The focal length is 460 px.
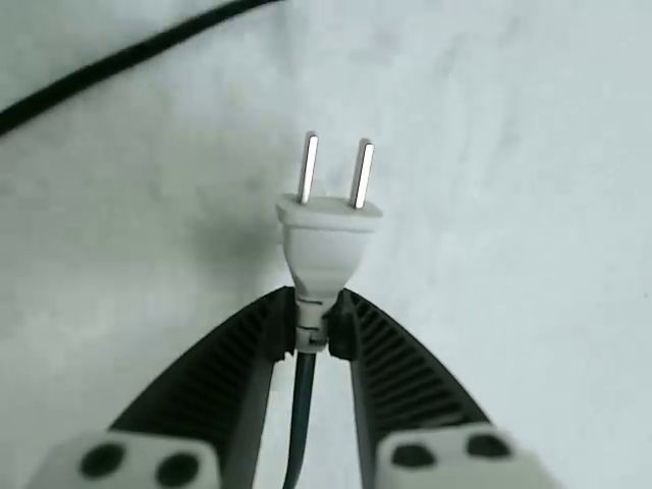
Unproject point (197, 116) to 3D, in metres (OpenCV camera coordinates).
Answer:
(-0.042, -0.039, 0.139)

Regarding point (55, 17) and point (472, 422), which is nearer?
point (472, 422)

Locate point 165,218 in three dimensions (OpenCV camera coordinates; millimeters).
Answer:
(-54, -8, 144)

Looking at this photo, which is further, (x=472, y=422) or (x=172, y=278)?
(x=172, y=278)

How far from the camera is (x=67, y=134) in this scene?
0.441 ft

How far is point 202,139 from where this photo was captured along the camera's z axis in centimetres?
14.1

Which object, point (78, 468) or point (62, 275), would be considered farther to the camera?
point (62, 275)

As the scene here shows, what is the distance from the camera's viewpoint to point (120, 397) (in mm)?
153

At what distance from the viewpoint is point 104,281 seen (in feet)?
0.474

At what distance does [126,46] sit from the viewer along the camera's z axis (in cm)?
13.2

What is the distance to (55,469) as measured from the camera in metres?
0.070

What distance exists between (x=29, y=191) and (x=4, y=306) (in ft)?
0.120

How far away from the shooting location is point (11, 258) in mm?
138

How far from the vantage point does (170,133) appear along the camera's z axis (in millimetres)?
139

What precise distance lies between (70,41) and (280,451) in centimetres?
14.3

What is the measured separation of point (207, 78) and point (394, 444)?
11.3cm

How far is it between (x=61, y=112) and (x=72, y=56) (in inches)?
0.63
